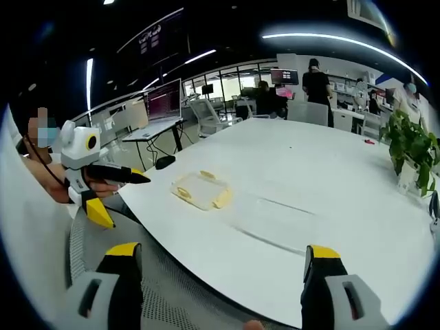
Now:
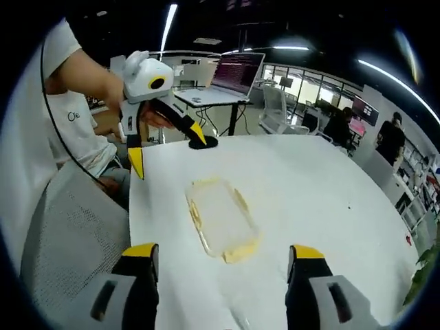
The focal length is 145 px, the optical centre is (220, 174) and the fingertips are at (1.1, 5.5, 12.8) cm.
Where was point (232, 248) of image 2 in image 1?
[216, 199]
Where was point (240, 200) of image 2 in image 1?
[207, 175]
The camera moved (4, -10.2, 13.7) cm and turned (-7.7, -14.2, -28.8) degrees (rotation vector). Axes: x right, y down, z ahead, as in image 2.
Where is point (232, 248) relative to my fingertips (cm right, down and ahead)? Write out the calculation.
Match in image 1: (216, 199)
Lens distortion: too large to triangulate
Depth by eye ≈ 23.1 cm
Right of the camera ≈ 2.1 cm
Down from the camera ≈ 13.0 cm
From the fingertips = (right, down, depth) - fingertips = (2.1, 13.0, 23.1) - (1.1, 5.5, 12.8) = (1.0, 7.5, 10.3) cm
Would closing now pinch that exact spot? no
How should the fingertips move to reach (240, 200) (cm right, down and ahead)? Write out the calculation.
Match in image 1: (207, 175)
Lens distortion: small
With the camera's turn undone = (207, 175) rotated by (7.7, 14.2, 28.8) degrees = (248, 159)
Shift in y = 159 - 200 = -41 px
Pixels from centre = 159 - 174 = -15 px
Depth = (focal length × move down - pixels from centre × move ahead) / shift = (145 × (-10.2) - (-15) × 13.7) / (-41) = (-1479 - (-205.5)) / (-41) = -1273.5 / (-41) = 31.1 cm
Right of the camera = (x - centre x) × depth / focal length = (240 - 220) × 31.1 / 145 = 4.3 cm
Down from the camera = (y - centre y) × depth / focal length = (200 - 174) × 31.1 / 145 = 5.6 cm
From the fingertips = (right, down, depth) - fingertips = (4.3, 5.6, 31.1) - (1.1, 5.5, 12.8) = (3.2, 0.1, 18.3) cm
Would closing now pinch that exact spot? no
